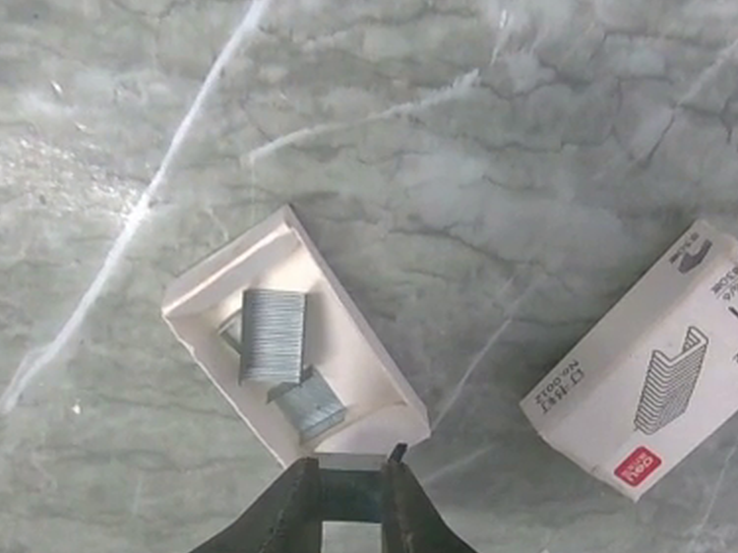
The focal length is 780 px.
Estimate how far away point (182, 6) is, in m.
0.14
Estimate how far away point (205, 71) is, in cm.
14.0
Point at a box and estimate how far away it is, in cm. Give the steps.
Location: (674, 363)
Edge pixels: (611, 309), (723, 421)
Apparent size = √((723 - 611)² + (421 - 309)²) = 158 px
True size ≈ 3.3 cm
Depth = focal length · true size / apparent size = 780 · 3.3 / 158 = 16.3 cm
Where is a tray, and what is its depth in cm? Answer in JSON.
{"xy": [359, 376], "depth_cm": 16.8}
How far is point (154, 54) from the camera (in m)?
0.14
